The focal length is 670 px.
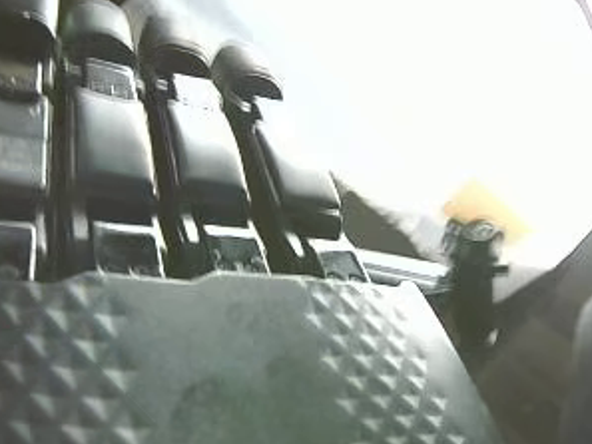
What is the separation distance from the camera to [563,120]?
70.2cm

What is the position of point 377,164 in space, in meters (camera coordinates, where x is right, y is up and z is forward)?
(0.080, 0.056, 0.646)

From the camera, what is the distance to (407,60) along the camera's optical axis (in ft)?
1.982

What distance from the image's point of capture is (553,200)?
75.9 cm

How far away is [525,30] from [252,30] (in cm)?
27.2

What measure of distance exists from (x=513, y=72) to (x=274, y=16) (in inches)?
9.96

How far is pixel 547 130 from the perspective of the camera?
702mm

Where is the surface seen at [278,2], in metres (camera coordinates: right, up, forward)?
(-0.013, 0.174, 0.541)

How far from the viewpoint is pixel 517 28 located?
62.6 cm

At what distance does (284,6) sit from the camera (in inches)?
21.38

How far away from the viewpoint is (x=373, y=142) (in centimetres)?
63.3

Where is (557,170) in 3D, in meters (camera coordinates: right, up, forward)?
(0.299, 0.060, 0.738)

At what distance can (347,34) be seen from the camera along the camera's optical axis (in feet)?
1.878

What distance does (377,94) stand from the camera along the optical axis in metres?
0.612
